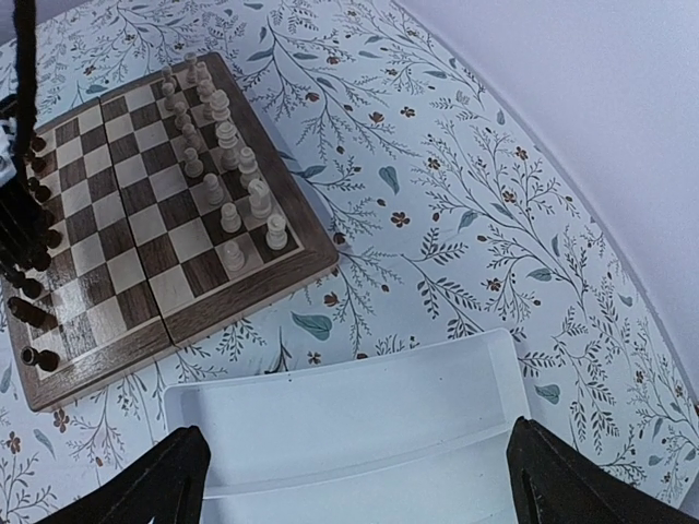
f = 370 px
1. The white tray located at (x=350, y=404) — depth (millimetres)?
about 270 millimetres
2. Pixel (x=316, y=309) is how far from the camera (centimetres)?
about 29.5 centimetres
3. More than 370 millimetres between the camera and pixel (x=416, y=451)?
no
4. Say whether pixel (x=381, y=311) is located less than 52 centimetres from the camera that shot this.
yes
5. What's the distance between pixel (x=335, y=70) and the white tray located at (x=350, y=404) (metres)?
about 0.363 metres
